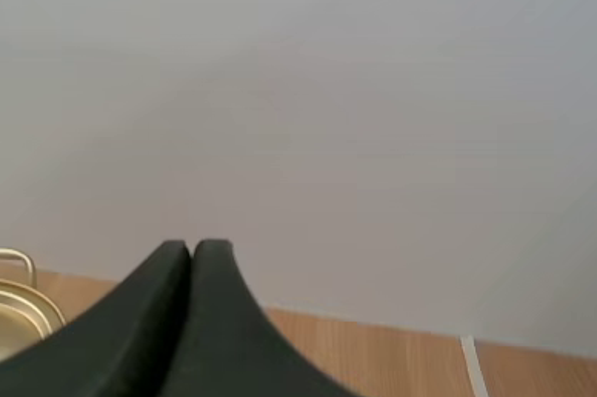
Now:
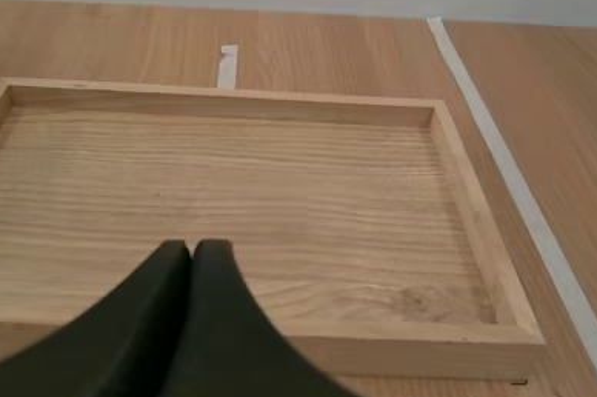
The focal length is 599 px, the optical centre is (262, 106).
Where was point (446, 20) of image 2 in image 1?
[478, 341]
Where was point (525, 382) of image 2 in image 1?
out of view
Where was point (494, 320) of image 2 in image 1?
out of view
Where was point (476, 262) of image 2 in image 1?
out of view
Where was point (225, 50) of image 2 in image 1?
hidden
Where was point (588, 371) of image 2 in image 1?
out of view
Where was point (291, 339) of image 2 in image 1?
out of view
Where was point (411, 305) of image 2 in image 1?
out of view
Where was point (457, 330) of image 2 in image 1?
out of view
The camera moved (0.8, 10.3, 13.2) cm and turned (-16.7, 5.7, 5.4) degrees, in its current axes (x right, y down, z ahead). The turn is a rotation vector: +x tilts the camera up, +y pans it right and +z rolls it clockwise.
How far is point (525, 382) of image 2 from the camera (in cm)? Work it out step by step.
In image 1: out of view, so can't triangulate
Depth by eye ~ 23.3 cm
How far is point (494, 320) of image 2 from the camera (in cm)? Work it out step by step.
In image 1: out of view, so can't triangulate
Depth by eye ~ 24.6 cm
